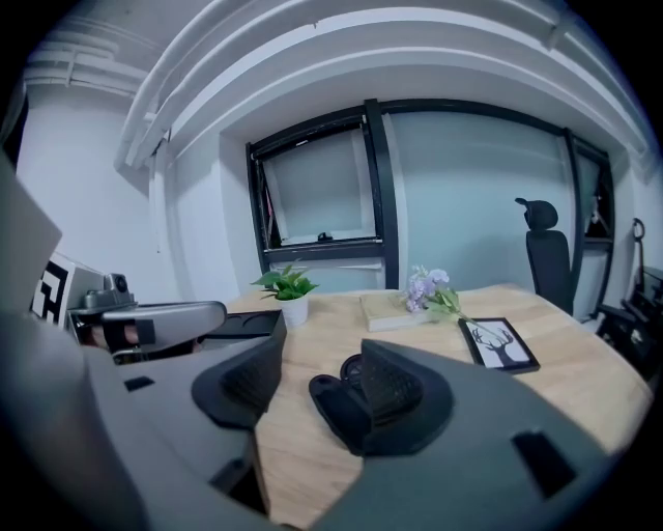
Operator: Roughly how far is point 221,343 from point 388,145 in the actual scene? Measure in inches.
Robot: Around 46.6 inches.
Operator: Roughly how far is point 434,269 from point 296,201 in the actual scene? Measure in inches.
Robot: Around 42.3 inches.
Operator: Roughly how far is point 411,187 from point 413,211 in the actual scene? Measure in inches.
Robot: Around 5.7 inches.
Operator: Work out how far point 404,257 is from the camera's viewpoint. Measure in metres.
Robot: 0.917 metres or so.
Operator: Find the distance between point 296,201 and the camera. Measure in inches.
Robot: Maybe 44.8 inches.
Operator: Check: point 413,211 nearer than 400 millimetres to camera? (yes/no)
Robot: no
